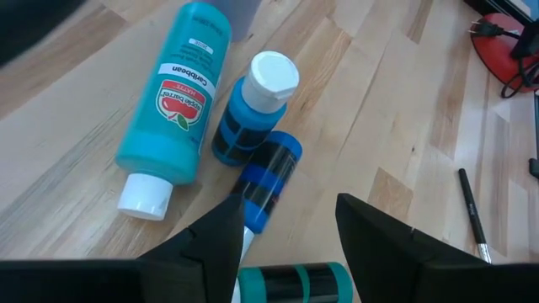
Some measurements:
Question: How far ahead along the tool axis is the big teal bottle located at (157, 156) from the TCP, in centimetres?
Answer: Approx. 5.0 cm

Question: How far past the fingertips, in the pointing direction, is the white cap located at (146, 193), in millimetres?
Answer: Approx. 43 mm

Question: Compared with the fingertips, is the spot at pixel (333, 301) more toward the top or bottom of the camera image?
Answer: Bottom

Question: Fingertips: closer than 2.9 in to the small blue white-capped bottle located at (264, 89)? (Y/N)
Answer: Y

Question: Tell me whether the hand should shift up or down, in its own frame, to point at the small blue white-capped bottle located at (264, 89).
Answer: Up

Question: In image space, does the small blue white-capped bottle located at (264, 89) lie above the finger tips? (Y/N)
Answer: Y

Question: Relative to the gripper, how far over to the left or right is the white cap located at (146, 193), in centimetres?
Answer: 8.2 cm left

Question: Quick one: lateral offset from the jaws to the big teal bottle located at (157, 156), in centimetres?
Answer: 7.5 cm left

